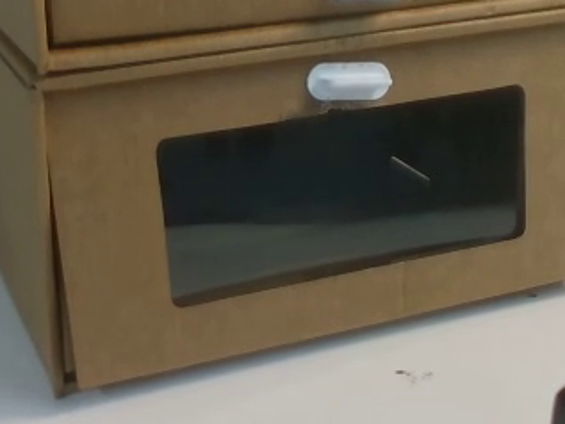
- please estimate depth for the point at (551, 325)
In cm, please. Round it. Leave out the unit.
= 52
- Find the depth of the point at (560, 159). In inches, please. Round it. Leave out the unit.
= 20
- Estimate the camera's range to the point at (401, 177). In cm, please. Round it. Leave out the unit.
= 48
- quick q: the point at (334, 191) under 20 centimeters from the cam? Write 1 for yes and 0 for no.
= 0
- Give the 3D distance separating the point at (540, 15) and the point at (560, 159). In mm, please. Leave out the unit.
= 71
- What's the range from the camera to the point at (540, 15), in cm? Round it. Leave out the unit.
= 48
